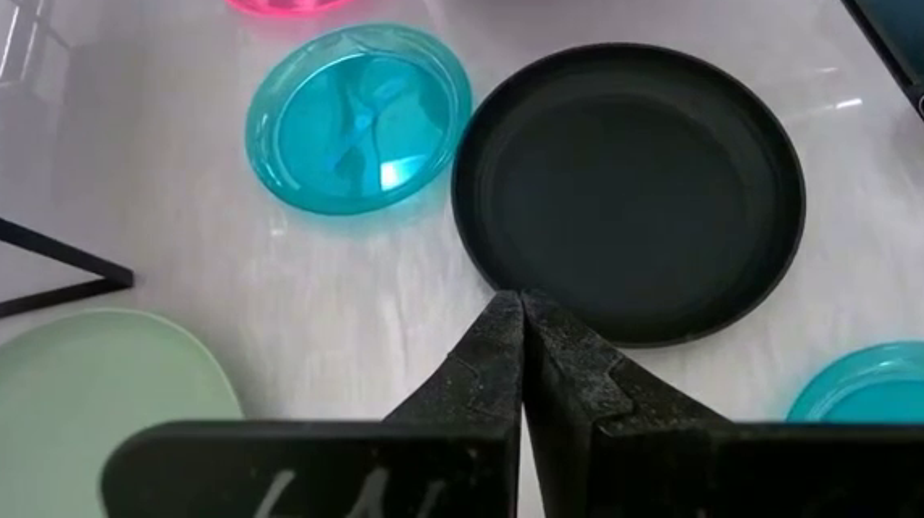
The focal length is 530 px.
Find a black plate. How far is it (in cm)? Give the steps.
Pixel: (629, 179)
Edges: (473, 116), (788, 262)
Apparent size = √((788 - 473)² + (262 - 116)²) = 347 px
Physical size ≈ 19.5 cm
Depth = focal length · physical size / apparent size = 530 · 19.5 / 347 = 29.8 cm
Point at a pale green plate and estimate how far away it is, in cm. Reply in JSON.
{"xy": [109, 373], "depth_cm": 30.7}
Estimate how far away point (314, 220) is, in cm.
33.7
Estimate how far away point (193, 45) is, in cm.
41.3
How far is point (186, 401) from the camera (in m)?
0.296
